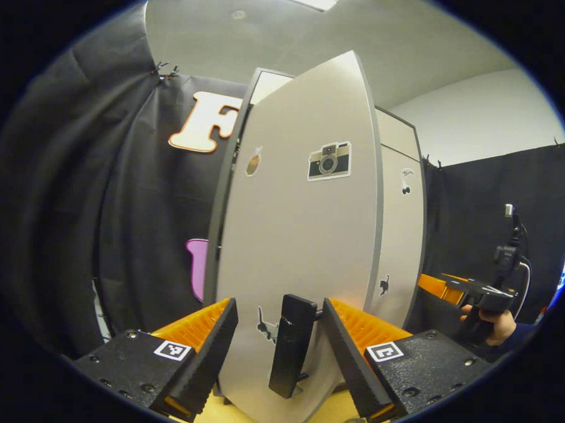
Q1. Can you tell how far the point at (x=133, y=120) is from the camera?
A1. 44.6cm

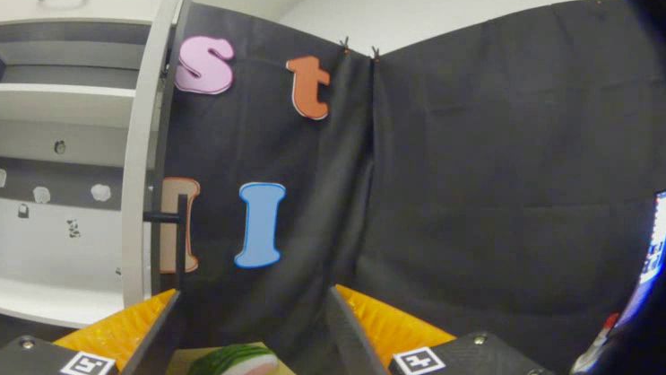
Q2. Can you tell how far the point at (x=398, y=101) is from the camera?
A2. 102.9cm

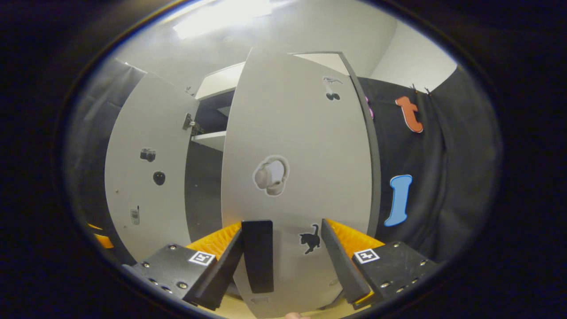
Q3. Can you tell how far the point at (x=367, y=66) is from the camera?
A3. 126.9cm

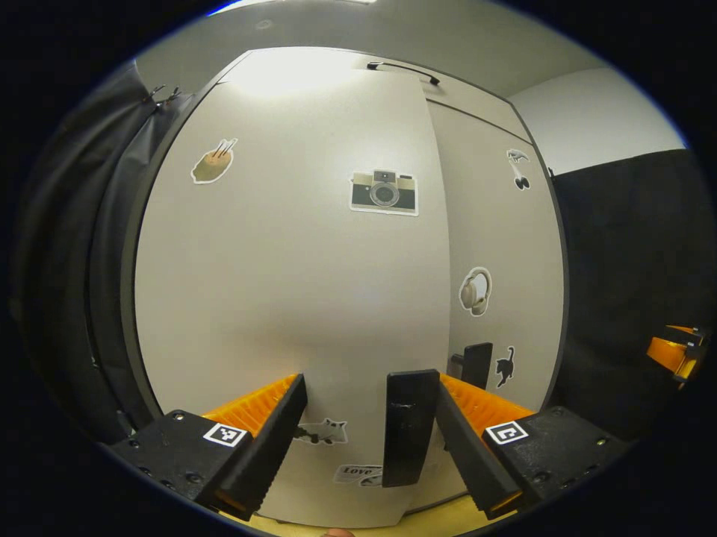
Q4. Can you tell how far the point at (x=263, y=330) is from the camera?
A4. 13.7cm

